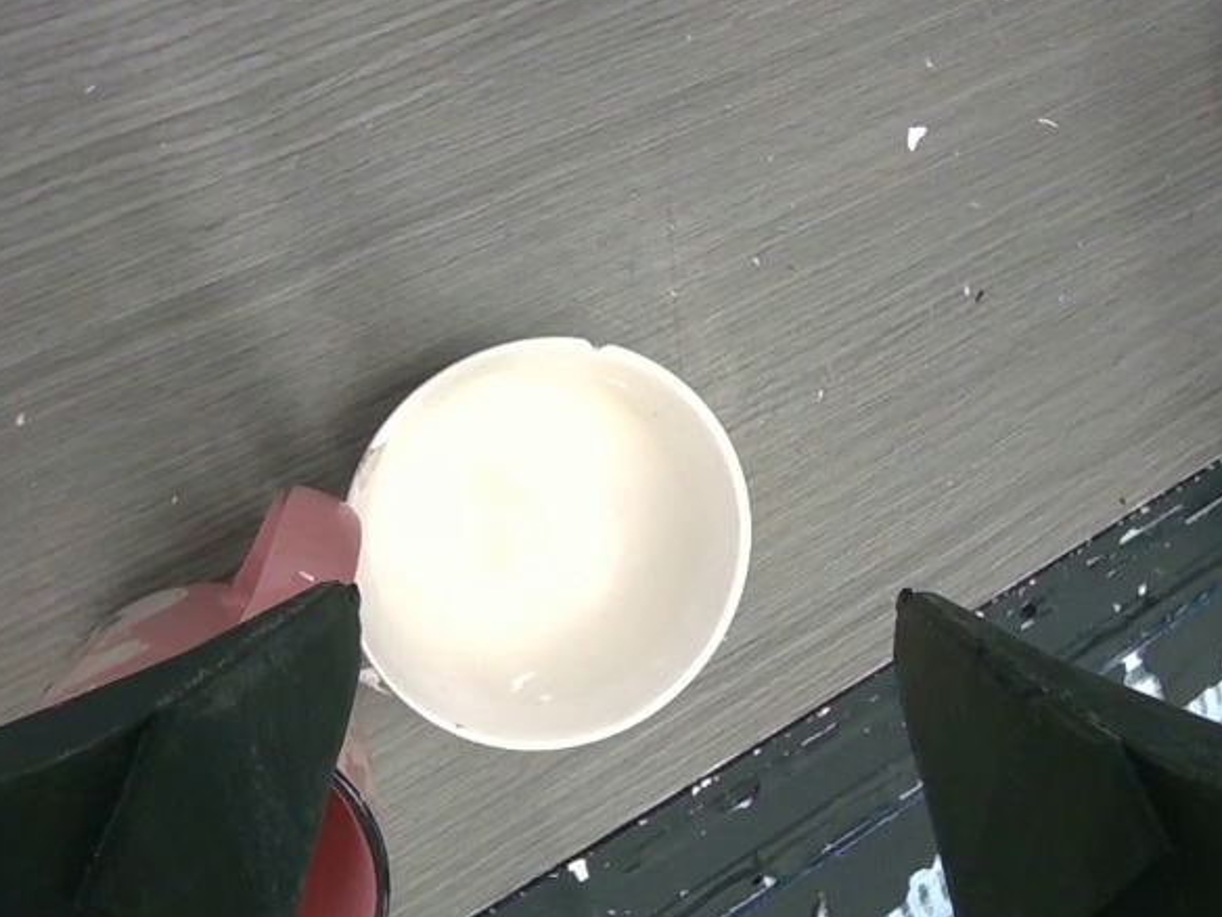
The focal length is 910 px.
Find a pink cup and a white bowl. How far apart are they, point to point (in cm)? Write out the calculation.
Pink cup: pixel (310, 530), depth: about 19.2 cm
White bowl: pixel (551, 499), depth: about 30.2 cm
Gap in the image plane: about 4.1 cm
Depth gap = 30.2 - 19.2 = 11.0 cm
Straight-line distance = sqrt(gap in the image plane^2 + depth gap^2) = sqrt(4.1^2 + 11.0^2) = 11.7 cm
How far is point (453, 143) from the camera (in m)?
0.284
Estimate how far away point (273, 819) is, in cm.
11.3
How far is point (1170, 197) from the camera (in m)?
0.390
